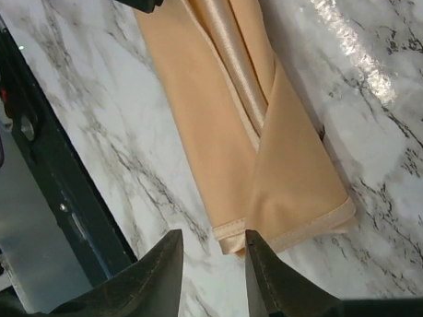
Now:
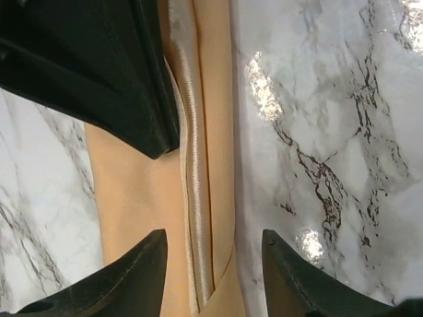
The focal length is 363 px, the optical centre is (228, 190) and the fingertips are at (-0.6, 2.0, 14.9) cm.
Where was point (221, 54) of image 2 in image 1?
out of view
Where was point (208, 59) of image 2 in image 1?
out of view
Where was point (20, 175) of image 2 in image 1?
[124, 115]
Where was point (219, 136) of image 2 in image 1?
out of view
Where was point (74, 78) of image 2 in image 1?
out of view
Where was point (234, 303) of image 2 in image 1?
[293, 112]
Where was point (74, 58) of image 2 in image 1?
out of view
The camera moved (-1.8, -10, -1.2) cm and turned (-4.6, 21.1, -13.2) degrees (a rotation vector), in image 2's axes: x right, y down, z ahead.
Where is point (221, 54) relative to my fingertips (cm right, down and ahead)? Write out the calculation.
Match in image 1: out of view, so can't triangulate
Estimated depth ≈ 15.3 cm
Right of the camera = (x - centre x) · depth / focal length = (221 - 228) · 15.3 / 363 = -0.3 cm
Down from the camera = (y - centre y) · depth / focal length = (54 - 190) · 15.3 / 363 = -5.7 cm
From the fingertips = (right, down, depth) - fingertips = (-0.3, -5.7, 15.3) - (-0.6, 2.0, 14.9) = (0.3, -7.7, 0.4) cm
Between the fingers? no
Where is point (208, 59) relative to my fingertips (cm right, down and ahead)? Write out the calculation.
Match in image 1: out of view, so can't triangulate
Estimated depth ≈ 15.3 cm
Right of the camera = (x - centre x) · depth / focal length = (208 - 228) · 15.3 / 363 = -0.8 cm
Down from the camera = (y - centre y) · depth / focal length = (59 - 190) · 15.3 / 363 = -5.5 cm
From the fingertips = (right, down, depth) - fingertips = (-0.8, -5.5, 15.3) - (-0.6, 2.0, 14.9) = (-0.2, -7.5, 0.4) cm
Between the fingers? no
